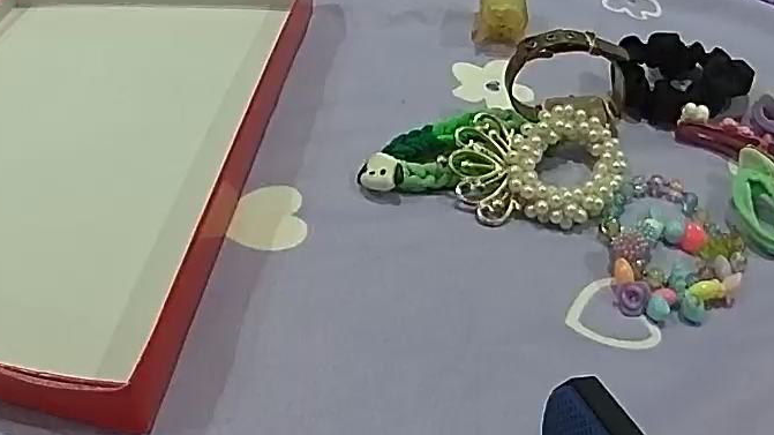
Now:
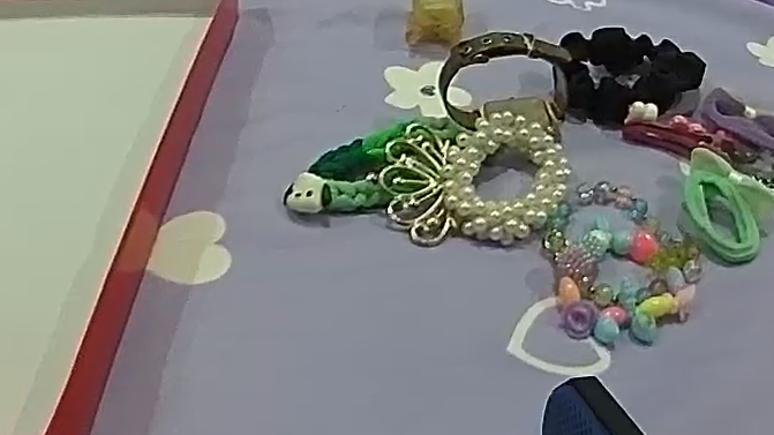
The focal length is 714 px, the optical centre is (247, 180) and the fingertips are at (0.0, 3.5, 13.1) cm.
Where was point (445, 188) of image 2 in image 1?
[509, 173]
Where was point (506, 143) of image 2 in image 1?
[567, 135]
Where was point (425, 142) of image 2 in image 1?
[491, 130]
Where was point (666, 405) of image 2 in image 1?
[711, 382]
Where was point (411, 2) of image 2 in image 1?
[478, 2]
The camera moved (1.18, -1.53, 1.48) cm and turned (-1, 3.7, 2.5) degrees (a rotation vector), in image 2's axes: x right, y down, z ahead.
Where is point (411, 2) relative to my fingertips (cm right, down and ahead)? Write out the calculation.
In image 1: (478, 2)
Lens distortion: too large to triangulate
Estimated depth ~ 34.8 cm
Right of the camera ~ 8.3 cm
Down from the camera ~ -9.0 cm
Offset = (right, down, depth) - fingertips = (8.3, -9.0, 34.8) - (0.0, 3.5, 13.1) = (8.3, -12.5, 21.7) cm
Would closing now pinch that exact spot? no
